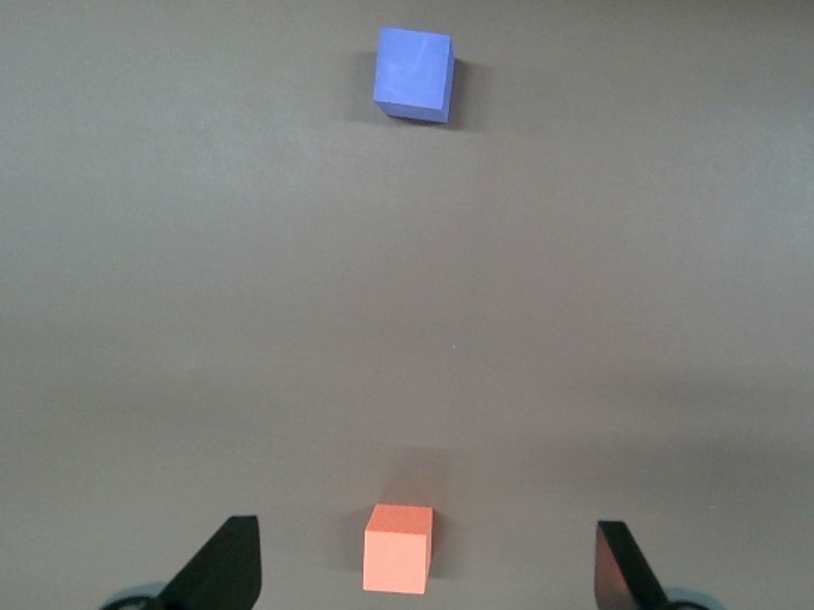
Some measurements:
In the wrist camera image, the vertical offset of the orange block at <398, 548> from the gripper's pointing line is 20.2 cm down.
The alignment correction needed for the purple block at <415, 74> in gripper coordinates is 3.2 cm left and 23.0 cm up.
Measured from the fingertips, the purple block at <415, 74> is 41.4 cm away.
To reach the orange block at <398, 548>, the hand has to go left.
